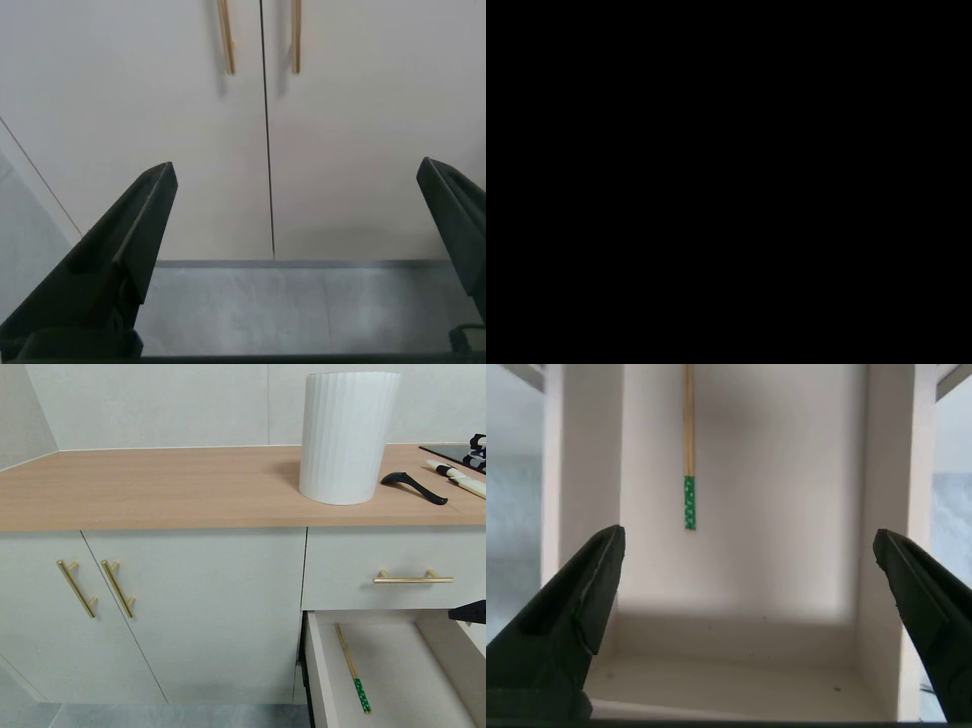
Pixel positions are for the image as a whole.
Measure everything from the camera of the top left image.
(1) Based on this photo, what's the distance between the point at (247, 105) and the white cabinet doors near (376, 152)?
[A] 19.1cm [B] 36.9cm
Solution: [A]
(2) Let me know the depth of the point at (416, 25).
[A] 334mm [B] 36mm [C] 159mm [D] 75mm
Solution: [A]
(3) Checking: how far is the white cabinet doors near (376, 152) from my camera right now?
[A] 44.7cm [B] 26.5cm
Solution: [A]
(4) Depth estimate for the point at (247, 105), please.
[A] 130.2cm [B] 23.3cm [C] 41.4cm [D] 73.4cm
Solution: [C]
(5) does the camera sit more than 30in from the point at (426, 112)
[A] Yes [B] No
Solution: [B]
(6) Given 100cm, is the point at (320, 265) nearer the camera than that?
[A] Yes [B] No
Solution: [A]
